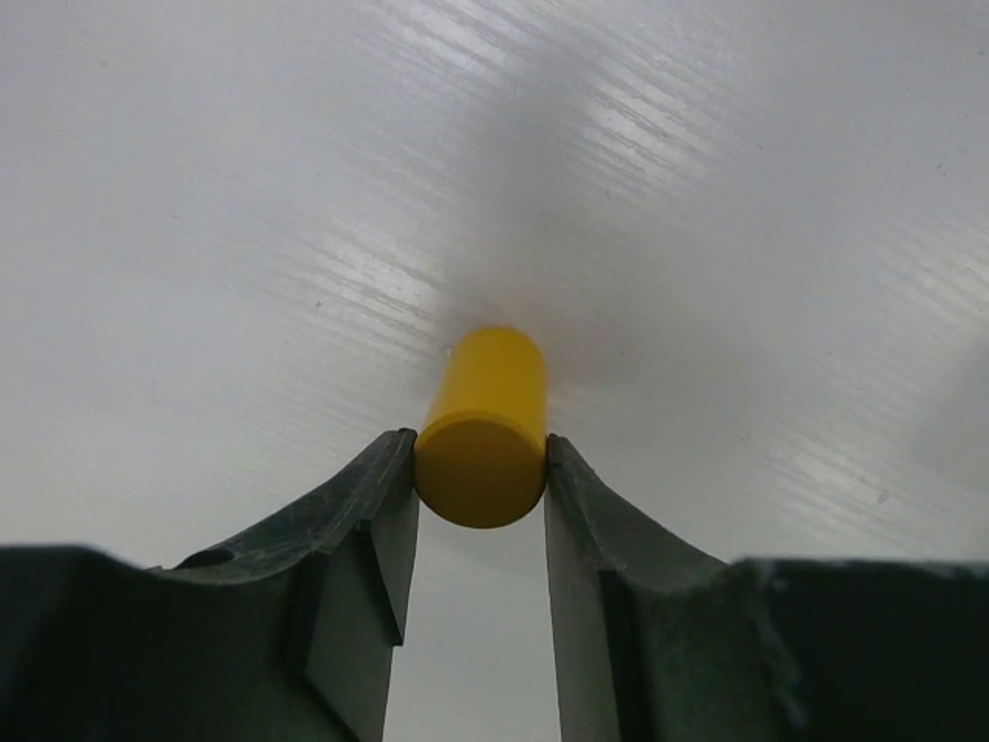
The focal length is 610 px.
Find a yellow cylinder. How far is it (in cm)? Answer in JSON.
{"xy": [482, 439], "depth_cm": 12.8}
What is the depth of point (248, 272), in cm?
18.1
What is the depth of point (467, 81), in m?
0.16
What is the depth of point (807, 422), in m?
0.19
